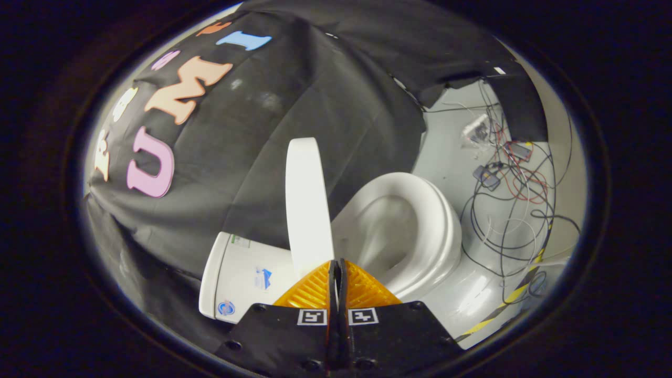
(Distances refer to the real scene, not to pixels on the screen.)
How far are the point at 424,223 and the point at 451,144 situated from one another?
70.3cm

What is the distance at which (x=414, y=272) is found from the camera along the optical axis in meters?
0.239

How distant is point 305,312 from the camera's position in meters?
0.063

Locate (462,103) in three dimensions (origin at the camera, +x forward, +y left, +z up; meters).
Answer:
(0.708, -0.761, 0.664)

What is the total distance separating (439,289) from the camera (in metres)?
0.451

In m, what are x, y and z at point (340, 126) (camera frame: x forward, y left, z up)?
(0.690, -0.001, 0.343)

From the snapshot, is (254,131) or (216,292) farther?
(254,131)

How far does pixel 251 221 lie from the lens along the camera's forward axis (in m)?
0.631

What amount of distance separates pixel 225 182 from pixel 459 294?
3.187 ft

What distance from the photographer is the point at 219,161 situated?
529mm

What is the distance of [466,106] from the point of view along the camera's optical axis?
669 mm

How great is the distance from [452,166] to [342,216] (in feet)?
1.926

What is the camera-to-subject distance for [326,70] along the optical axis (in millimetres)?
601

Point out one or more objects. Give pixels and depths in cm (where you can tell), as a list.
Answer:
- white seat ring (436, 220)
- yellow-and-black striped tape (504, 304)
- tank (239, 273): 34.4 cm
- pale floor (451, 152): 68.7 cm
- bare bowl (386, 231)

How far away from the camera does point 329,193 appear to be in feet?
2.415

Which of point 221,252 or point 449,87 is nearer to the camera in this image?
point 221,252

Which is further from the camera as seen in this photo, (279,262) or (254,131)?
(254,131)

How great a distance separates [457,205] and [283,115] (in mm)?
805
